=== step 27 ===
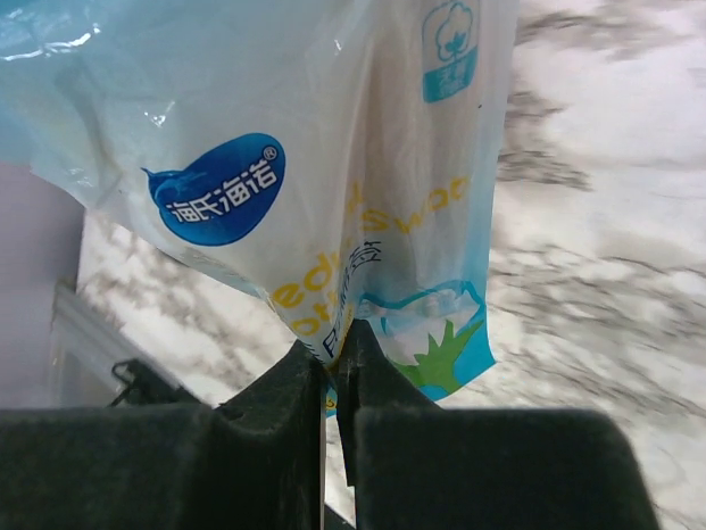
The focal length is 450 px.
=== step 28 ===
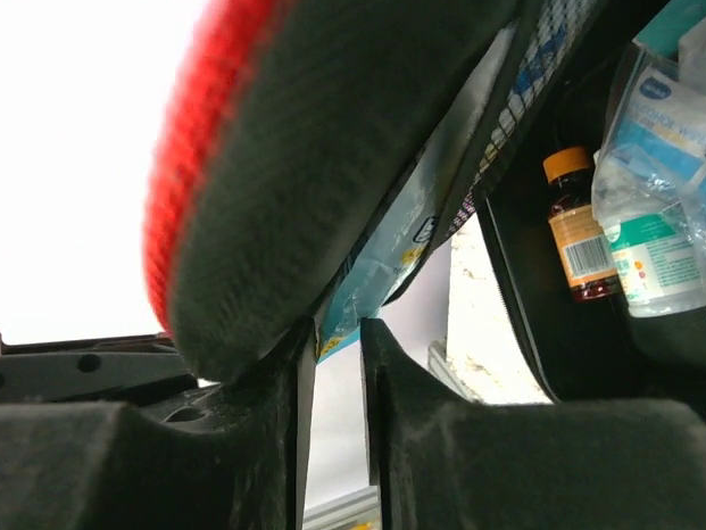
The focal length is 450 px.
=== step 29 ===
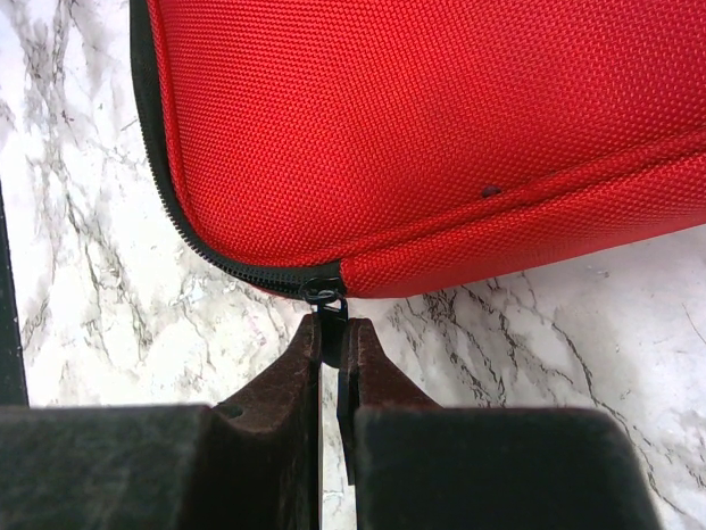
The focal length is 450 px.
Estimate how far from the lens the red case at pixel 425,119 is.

about 120 millimeters

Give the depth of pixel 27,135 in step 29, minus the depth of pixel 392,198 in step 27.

215 millimeters

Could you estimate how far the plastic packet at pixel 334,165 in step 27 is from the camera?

about 89 millimeters

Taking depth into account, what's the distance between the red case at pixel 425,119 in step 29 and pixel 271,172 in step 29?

about 48 millimeters

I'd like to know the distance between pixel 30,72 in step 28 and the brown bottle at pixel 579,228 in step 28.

about 459 millimeters

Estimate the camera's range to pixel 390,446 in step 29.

about 32 millimeters

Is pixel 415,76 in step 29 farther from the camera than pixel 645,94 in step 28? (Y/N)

N

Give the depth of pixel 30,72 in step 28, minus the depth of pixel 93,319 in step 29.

96 millimeters

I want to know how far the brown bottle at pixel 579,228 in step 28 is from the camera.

about 288 millimeters

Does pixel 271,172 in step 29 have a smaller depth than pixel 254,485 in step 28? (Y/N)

N

